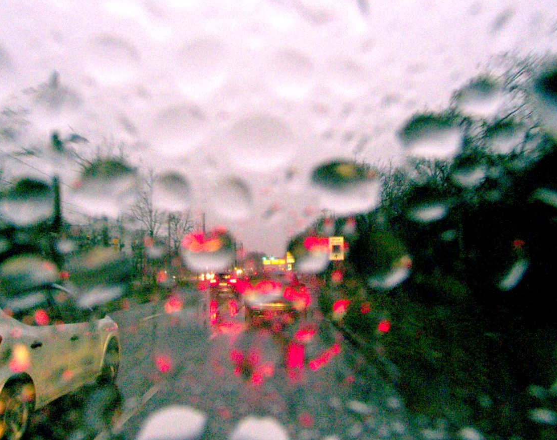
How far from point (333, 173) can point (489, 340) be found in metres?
27.9

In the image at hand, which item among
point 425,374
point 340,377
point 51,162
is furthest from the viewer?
point 340,377

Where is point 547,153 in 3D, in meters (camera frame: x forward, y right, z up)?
(11.80, 6.20, 1.47)

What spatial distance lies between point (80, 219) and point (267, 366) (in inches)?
722

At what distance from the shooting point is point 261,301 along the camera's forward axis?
1363 centimetres

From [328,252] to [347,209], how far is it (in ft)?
11.2

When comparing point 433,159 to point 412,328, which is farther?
point 433,159

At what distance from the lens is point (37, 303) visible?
4384mm

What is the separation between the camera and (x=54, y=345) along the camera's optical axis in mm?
4693

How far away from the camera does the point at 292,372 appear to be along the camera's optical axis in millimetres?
13220

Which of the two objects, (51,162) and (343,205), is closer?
(51,162)

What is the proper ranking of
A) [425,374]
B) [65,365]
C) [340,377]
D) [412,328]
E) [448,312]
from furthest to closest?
[340,377], [448,312], [412,328], [425,374], [65,365]

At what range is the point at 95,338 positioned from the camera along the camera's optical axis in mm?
5961

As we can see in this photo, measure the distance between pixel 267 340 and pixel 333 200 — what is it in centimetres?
2400

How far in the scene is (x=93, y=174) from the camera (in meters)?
22.6

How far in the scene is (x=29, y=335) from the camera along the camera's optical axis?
438 cm

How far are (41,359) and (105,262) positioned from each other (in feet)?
80.0

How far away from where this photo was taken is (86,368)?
222 inches

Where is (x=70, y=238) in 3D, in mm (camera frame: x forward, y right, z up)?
(27049, -11787, -1012)

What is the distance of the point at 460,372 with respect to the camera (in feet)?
21.5

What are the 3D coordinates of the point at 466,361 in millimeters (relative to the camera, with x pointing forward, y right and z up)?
(7192, 2784, -2077)

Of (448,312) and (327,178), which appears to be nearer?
(448,312)

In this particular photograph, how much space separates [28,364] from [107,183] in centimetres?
1958
